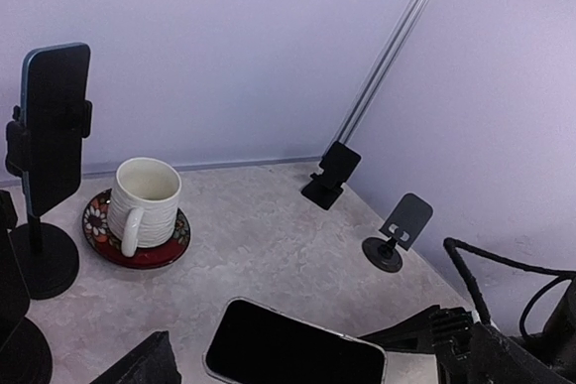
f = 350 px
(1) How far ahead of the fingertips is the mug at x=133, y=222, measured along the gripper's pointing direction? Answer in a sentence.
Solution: Along where the gripper points, the separation between its tips and the mug at x=133, y=222 is 24.8 centimetres.
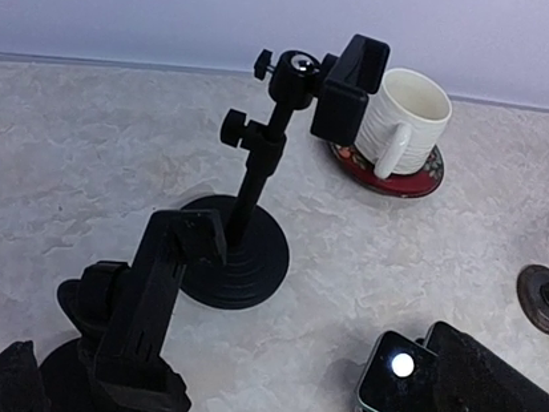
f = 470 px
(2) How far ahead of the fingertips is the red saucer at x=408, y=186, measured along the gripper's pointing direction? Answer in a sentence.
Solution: Along where the gripper points, the separation between its tips and the red saucer at x=408, y=186 is 35.9 centimetres.
